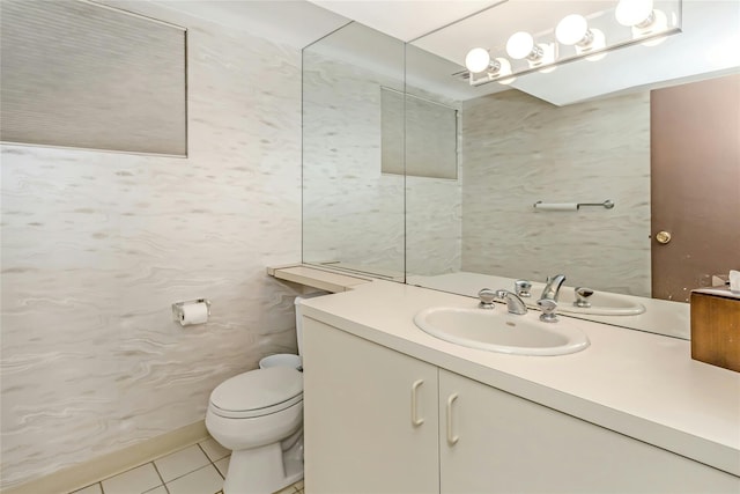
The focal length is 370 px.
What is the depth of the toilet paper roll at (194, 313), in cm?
183.8
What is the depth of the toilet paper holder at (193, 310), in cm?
185.6
